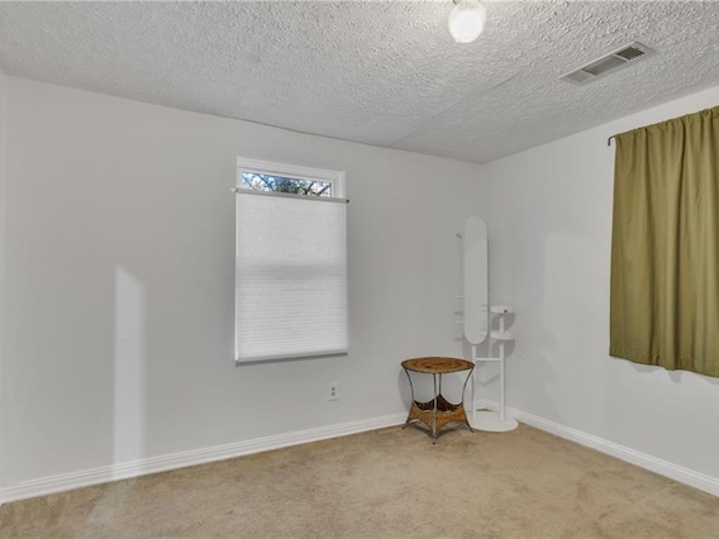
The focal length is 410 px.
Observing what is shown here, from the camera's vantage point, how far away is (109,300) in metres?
2.51

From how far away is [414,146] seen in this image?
3591mm

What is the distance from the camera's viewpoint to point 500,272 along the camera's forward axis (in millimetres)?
3993

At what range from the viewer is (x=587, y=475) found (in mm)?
2699

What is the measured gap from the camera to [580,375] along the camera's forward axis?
3270mm

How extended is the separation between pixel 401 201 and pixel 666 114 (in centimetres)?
190

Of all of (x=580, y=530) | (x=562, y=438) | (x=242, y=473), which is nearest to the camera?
(x=580, y=530)

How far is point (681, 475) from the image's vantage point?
265 cm

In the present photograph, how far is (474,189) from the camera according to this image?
4.14 meters

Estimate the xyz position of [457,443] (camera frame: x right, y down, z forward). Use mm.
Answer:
(736, 1314, 3159)

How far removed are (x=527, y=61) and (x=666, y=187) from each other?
1325mm

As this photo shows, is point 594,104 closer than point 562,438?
Yes

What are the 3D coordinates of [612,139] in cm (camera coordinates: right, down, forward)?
(182, -94, 307)

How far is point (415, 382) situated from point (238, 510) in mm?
1874

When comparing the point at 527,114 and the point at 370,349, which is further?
the point at 370,349

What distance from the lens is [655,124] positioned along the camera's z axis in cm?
281

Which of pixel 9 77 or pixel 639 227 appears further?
pixel 639 227

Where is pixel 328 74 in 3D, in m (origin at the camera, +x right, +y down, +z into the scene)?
(-0.18, -1.09, 2.30)

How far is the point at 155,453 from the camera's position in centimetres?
261

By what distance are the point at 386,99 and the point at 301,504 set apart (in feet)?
8.07

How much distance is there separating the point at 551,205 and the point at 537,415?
1.77 metres

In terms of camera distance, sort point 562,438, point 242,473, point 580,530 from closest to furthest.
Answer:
point 580,530 < point 242,473 < point 562,438

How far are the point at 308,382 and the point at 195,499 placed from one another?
3.62ft
